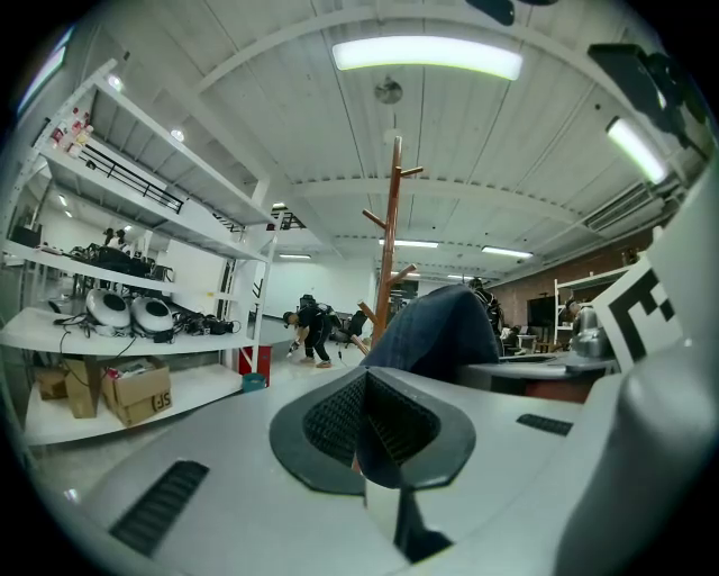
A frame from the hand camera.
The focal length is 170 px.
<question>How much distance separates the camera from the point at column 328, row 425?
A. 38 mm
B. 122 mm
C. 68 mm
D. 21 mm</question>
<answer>C.</answer>
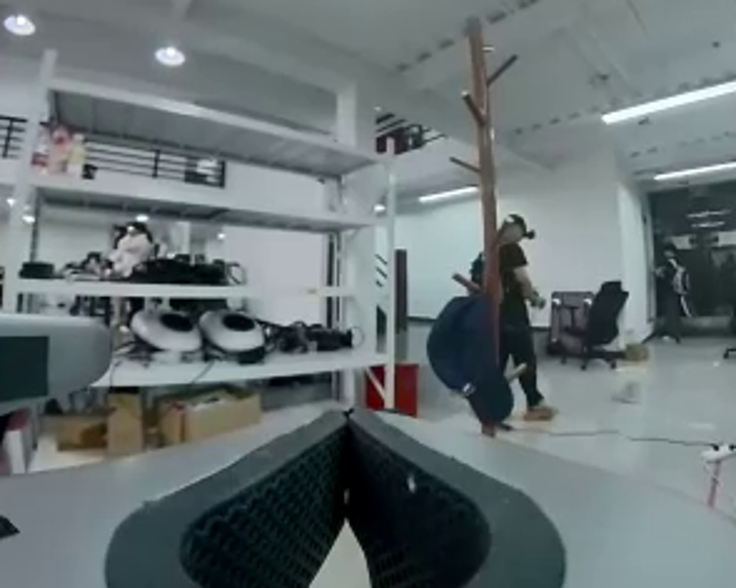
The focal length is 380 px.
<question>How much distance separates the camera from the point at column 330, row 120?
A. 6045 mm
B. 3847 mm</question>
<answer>B.</answer>
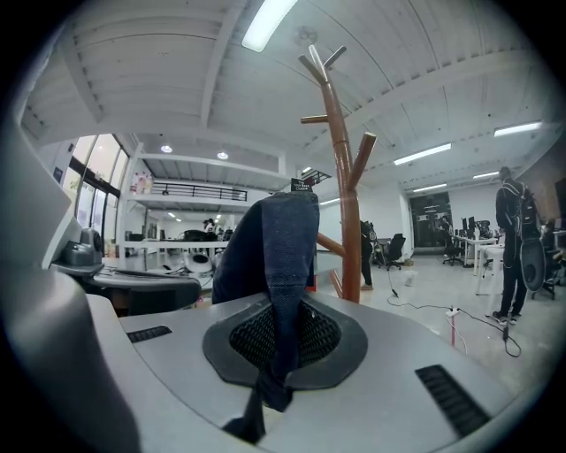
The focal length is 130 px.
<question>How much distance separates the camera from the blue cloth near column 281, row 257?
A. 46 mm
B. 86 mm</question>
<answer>B.</answer>
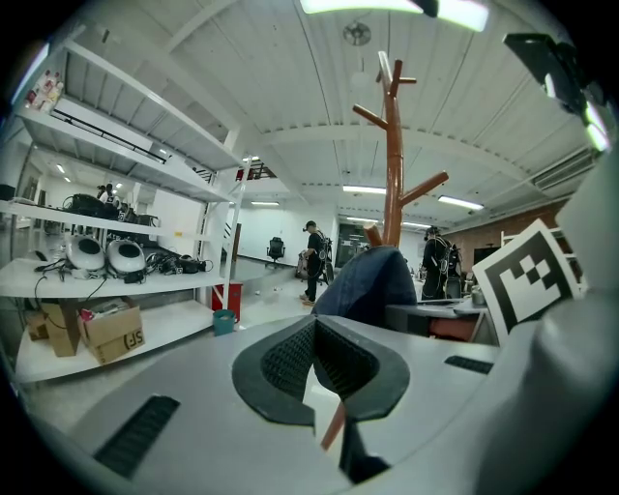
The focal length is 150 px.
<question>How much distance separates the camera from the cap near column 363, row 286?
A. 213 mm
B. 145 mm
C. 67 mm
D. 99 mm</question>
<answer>B.</answer>
